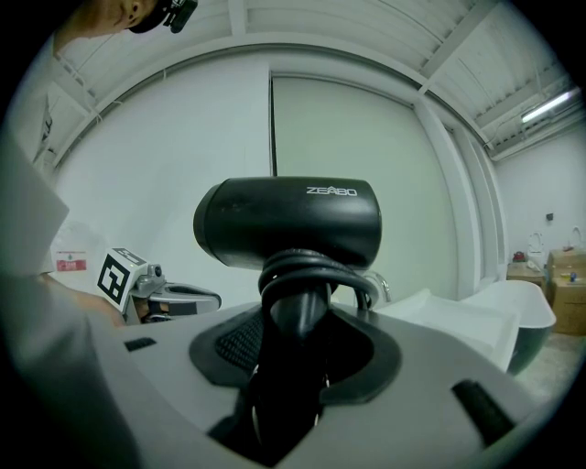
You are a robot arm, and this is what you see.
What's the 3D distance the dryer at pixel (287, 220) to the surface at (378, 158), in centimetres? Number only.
102.9
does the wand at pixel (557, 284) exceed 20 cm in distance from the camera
not found
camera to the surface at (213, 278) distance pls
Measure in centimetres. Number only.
44.3
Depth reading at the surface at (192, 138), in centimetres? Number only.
48.9
